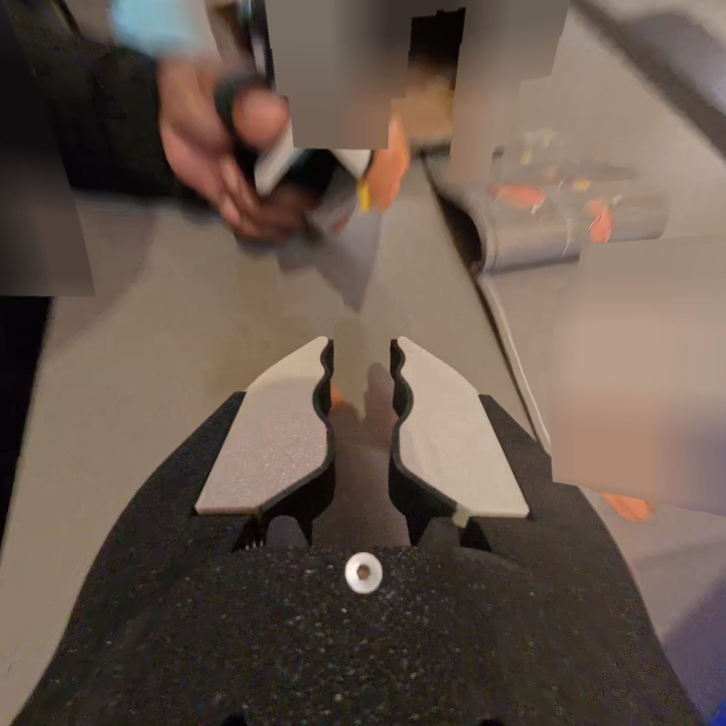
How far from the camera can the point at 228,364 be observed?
0.667 feet

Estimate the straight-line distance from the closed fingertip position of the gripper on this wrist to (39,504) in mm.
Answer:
204

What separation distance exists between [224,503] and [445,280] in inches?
8.20

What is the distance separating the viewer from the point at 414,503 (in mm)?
72

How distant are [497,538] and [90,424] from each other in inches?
9.21

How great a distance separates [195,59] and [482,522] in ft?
0.867

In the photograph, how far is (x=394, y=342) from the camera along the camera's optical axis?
12.2cm

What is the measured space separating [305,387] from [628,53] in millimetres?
531

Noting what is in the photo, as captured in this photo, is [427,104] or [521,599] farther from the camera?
[427,104]

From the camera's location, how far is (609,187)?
0.208 m

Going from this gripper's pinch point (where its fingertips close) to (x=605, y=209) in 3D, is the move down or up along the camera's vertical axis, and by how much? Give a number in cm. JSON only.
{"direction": "up", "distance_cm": 9.2}

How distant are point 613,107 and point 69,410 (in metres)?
0.529

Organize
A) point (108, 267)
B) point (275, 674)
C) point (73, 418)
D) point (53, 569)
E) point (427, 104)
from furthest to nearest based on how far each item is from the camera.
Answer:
1. point (427, 104)
2. point (108, 267)
3. point (73, 418)
4. point (53, 569)
5. point (275, 674)

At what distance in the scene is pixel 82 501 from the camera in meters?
0.172

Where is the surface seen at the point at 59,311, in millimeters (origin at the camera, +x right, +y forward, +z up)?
(-219, 220, 37)

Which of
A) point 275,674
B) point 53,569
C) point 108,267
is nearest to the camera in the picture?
point 275,674

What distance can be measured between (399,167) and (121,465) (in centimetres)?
21.4

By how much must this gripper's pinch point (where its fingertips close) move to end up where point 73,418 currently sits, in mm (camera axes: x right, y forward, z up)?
(-180, 46, -44)

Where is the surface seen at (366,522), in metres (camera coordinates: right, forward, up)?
(0.002, 0.167, -0.087)

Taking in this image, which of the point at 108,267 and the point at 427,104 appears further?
the point at 427,104

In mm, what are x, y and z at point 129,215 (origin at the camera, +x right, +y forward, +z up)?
(-197, 256, 124)

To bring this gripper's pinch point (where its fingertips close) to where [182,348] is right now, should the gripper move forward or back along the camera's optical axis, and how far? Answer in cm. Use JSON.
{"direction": "forward", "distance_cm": 6.4}

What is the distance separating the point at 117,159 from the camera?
0.763ft

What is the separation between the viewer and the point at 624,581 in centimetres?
5.3

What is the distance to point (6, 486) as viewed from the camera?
180mm

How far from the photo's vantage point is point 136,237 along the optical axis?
0.247m

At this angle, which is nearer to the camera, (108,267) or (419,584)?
(419,584)
